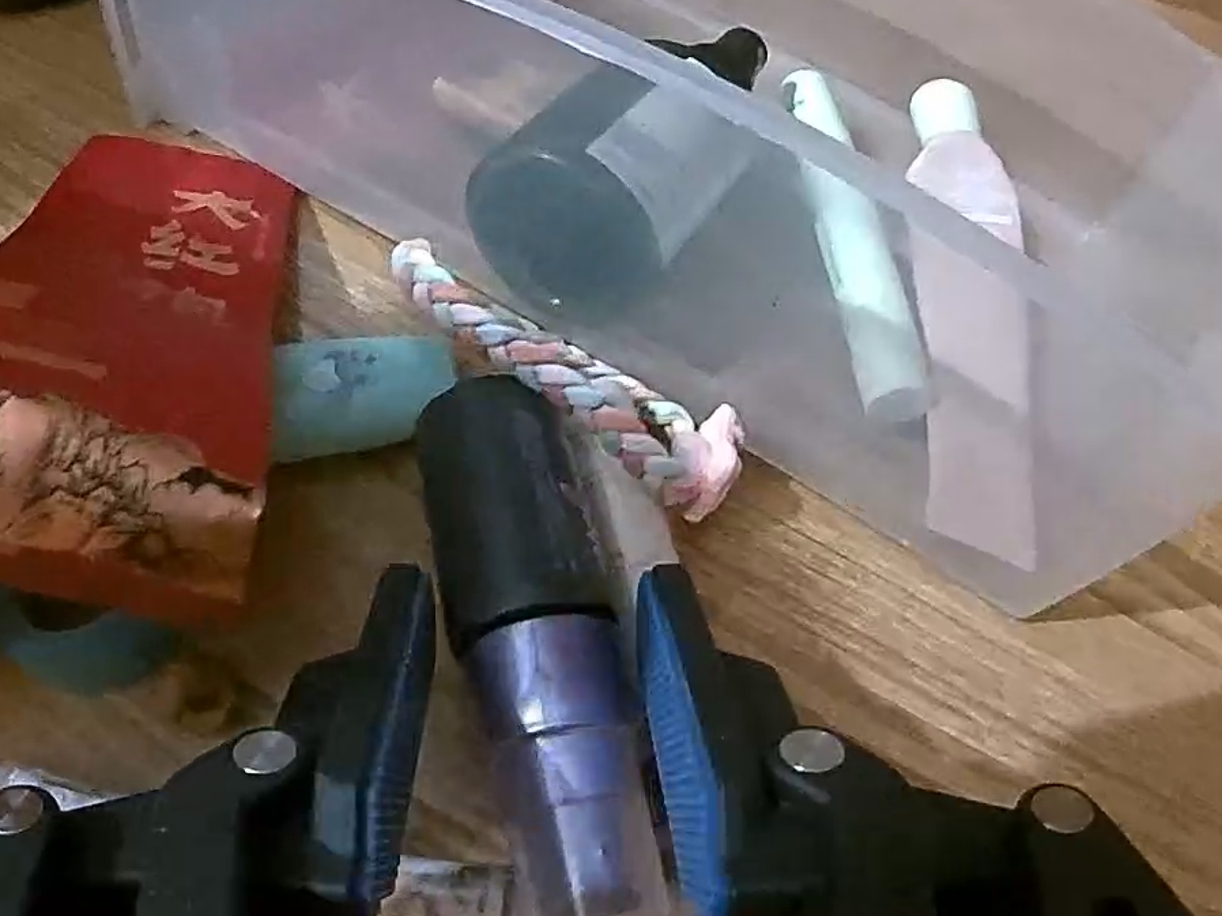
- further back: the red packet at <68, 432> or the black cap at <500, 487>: the black cap
